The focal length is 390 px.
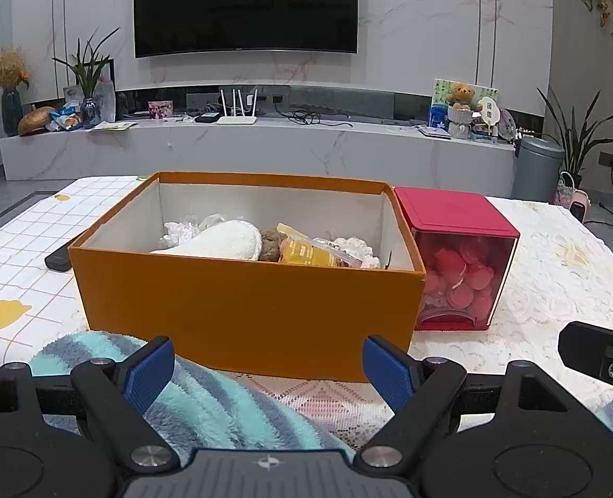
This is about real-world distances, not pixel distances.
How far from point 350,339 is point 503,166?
1851 millimetres

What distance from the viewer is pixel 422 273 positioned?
0.887 feet

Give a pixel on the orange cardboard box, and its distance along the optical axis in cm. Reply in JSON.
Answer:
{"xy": [246, 313], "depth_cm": 29.2}

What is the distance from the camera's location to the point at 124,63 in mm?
1880

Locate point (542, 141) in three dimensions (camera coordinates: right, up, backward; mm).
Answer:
(1162, 517, -1614)

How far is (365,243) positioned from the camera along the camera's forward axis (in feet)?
1.504

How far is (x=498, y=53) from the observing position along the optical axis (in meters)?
1.751

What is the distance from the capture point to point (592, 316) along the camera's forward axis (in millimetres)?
408

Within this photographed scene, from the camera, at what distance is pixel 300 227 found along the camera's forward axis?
1.565 feet

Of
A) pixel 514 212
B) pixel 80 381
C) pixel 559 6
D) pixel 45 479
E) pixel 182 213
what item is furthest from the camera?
pixel 559 6

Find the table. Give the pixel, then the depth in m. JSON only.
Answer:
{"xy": [556, 297], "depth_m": 0.446}

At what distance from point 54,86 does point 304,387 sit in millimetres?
2520

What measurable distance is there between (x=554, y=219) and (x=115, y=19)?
225.8 cm

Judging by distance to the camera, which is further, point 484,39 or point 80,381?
point 484,39

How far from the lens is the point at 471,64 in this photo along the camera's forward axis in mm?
1798

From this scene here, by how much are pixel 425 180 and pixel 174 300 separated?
1.767 meters

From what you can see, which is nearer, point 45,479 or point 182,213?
point 45,479

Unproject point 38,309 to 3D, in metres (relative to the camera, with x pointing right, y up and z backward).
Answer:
(-0.305, -0.071, -0.371)

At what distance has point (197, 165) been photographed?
1910 millimetres
